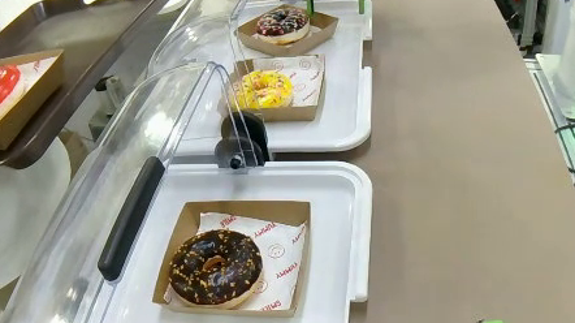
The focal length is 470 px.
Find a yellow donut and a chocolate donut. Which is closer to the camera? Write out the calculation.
Yellow donut: pixel (266, 89), depth ≈ 65.1 cm
Chocolate donut: pixel (216, 267), depth ≈ 45.1 cm
Comparison: 45.1 < 65.1
Answer: chocolate donut
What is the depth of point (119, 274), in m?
0.26
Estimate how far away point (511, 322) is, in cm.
40.8
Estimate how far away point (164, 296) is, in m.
0.44
